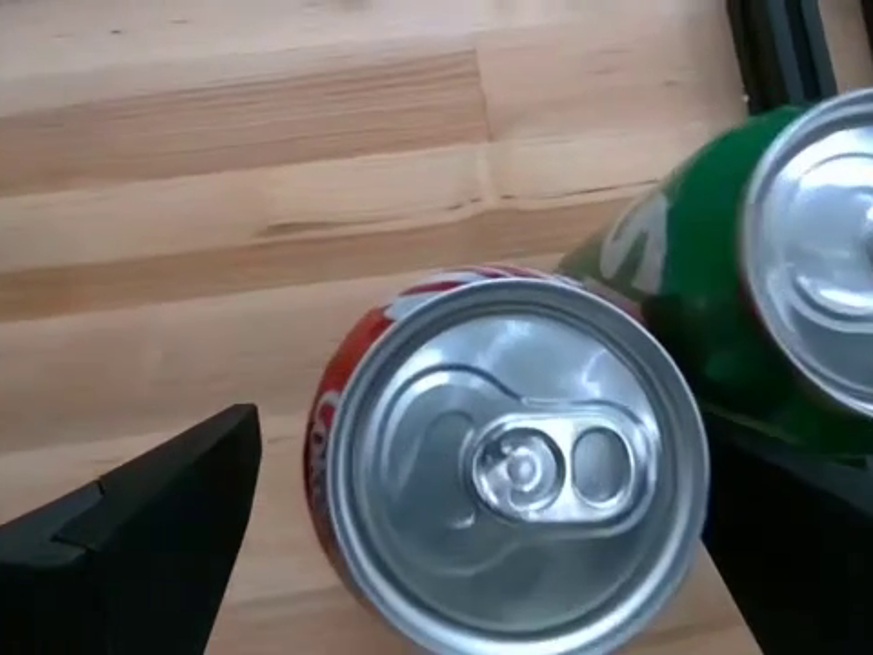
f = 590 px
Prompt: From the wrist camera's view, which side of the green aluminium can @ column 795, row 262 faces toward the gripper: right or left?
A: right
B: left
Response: B

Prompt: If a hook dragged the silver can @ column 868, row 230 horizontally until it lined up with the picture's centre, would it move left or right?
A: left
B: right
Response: A

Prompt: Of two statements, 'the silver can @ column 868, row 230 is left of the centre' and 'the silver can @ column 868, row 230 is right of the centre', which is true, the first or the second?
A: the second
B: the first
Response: A

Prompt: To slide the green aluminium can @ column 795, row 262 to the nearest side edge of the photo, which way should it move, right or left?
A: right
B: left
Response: A

